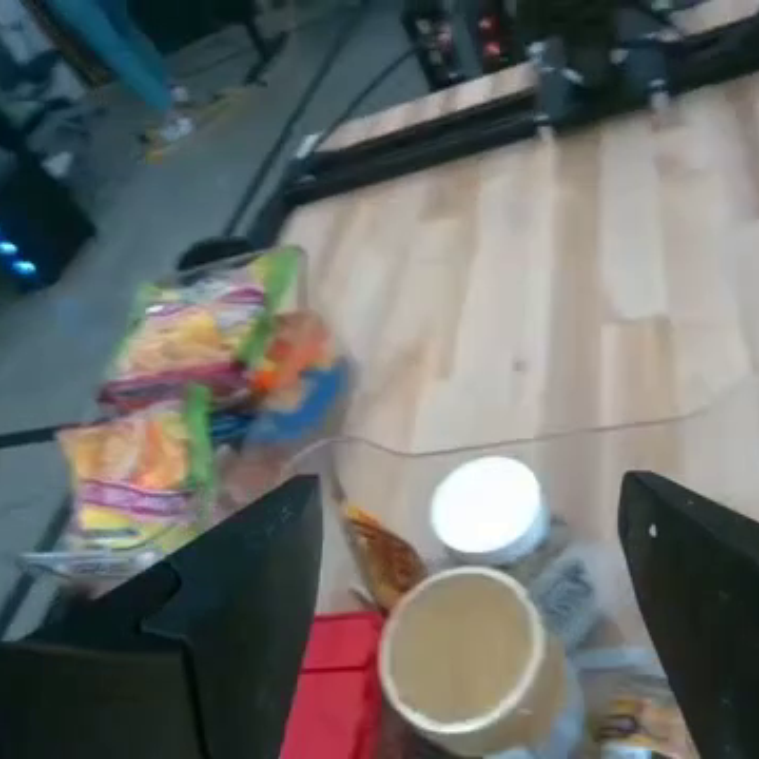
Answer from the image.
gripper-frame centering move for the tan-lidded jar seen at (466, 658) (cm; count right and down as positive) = 1, 11
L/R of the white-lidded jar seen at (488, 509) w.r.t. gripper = right
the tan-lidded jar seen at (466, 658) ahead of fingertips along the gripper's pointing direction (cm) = 9
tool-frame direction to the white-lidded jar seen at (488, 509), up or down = down
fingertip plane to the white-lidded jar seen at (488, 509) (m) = 0.14
